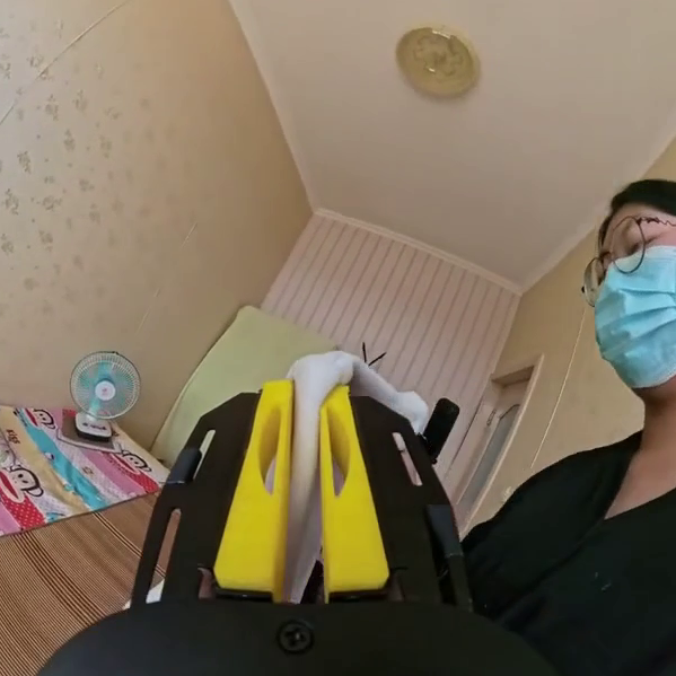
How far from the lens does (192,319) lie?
2.56 meters

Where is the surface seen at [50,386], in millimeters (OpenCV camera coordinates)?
(-1728, 221, 1404)

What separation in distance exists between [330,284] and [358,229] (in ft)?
2.67

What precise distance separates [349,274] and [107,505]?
3104 millimetres

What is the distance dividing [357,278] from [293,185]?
121.8 centimetres

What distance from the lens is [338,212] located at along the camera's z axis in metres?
3.74

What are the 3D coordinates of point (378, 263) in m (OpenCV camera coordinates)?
(0.462, -0.847, 3.576)

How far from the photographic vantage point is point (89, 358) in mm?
1415

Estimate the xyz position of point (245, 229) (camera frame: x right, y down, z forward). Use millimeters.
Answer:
(-825, -1010, 2774)

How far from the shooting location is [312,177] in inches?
129.24

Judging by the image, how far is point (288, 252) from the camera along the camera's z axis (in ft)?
12.00

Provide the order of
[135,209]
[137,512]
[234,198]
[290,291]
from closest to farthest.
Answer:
[137,512] < [135,209] < [234,198] < [290,291]

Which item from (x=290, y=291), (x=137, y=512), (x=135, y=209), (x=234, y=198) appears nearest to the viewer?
(x=137, y=512)

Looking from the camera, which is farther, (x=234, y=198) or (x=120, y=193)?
(x=234, y=198)

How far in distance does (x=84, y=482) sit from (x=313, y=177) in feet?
11.11

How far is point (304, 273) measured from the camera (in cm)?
358.9

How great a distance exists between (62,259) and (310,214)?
2.94 metres

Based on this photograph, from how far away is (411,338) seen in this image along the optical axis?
3.28 meters

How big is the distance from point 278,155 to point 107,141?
1.73m

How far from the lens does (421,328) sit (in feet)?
10.85

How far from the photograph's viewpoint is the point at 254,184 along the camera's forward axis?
2635 millimetres

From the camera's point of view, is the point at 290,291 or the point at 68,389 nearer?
the point at 68,389

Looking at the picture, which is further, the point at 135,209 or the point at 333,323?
the point at 333,323
